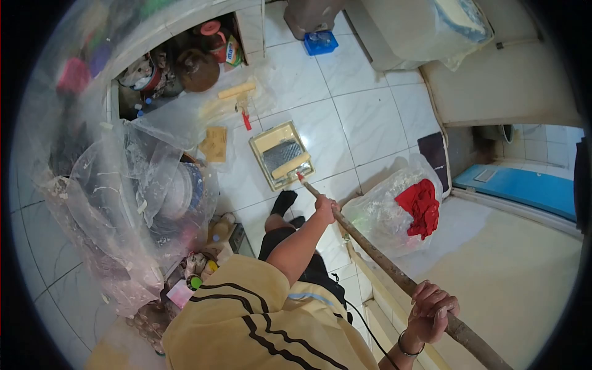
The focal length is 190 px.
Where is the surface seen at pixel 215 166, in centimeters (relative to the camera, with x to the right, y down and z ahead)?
(-52.5, -11.9, 109.5)

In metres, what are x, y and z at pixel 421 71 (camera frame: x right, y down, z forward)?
(1.033, -0.968, 1.141)

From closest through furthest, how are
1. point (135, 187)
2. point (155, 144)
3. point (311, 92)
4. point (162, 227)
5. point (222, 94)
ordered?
point (135, 187)
point (162, 227)
point (155, 144)
point (222, 94)
point (311, 92)

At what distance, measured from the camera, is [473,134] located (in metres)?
1.37

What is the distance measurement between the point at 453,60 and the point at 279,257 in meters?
1.38

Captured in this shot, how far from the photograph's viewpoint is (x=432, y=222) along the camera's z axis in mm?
791

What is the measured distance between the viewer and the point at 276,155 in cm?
112.0

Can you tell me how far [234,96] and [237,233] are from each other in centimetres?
83.6

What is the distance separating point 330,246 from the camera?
1345 millimetres

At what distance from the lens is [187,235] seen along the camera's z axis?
714mm

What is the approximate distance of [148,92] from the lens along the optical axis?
0.69 m

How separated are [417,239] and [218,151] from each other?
127.0 cm

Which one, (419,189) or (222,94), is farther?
(222,94)

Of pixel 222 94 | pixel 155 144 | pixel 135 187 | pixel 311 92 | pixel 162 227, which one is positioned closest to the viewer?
pixel 135 187

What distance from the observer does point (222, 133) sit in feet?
3.50

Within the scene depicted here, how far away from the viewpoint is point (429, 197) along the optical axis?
2.672 feet

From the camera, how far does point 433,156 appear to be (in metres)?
1.26

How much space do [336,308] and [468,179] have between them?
5.791ft

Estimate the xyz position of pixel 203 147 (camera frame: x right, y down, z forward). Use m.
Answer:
(-0.597, -0.235, 1.062)

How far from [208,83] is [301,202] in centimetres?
94.9

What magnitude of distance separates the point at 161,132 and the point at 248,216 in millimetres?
720

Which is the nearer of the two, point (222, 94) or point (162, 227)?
point (162, 227)

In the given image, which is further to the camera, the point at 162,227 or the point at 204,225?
the point at 204,225
